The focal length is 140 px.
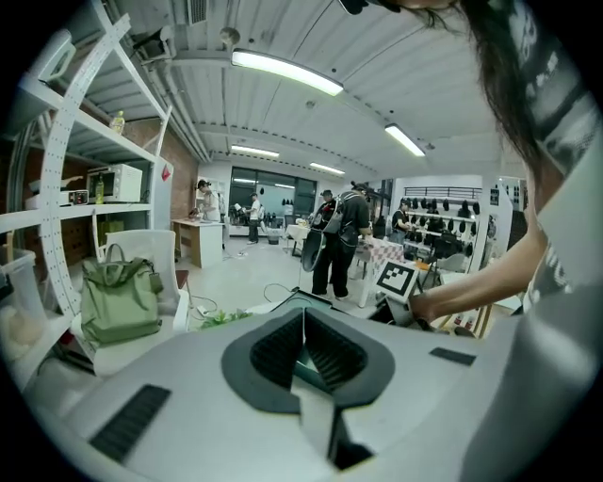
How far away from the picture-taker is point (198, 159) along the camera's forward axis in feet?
10.957

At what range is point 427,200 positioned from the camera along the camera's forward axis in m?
2.683

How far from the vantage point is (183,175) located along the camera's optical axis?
2602 mm

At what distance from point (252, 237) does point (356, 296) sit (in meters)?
3.201

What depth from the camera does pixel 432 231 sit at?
2611mm

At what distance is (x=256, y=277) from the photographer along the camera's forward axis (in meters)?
2.062

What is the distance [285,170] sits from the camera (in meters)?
4.339

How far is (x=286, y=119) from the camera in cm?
225.7

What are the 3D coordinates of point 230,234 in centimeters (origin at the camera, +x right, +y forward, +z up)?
(-237.2, 436.5, 15.6)

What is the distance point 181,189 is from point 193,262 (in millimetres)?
1896

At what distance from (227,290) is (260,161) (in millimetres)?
4064

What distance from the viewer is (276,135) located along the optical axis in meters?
2.891

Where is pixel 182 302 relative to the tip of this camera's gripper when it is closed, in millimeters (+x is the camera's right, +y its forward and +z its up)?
(-570, 404, -242)

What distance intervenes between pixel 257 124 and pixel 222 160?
201.4 centimetres

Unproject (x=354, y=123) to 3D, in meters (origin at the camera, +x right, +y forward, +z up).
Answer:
(0.978, 2.151, 2.188)

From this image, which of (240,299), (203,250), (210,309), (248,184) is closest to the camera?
(210,309)

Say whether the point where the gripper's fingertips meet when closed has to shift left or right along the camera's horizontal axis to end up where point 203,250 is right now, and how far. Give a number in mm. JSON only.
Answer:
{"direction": "left", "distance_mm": 1597}

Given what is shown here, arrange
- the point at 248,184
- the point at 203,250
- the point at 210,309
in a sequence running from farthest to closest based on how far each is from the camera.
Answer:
the point at 248,184, the point at 203,250, the point at 210,309

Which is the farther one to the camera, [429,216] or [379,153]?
[379,153]

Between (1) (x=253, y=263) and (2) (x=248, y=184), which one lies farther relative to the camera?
(2) (x=248, y=184)

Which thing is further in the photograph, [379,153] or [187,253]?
[379,153]

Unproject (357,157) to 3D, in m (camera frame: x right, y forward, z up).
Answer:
(1.582, 3.629, 2.375)

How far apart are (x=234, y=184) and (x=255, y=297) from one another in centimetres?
389.0

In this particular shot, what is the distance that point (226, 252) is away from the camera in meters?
2.895

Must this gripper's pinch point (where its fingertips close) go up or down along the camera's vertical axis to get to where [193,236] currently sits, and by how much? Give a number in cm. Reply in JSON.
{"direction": "up", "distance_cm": 10.0}

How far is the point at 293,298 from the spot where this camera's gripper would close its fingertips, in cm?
38.4

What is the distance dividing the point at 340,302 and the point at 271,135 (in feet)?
12.074
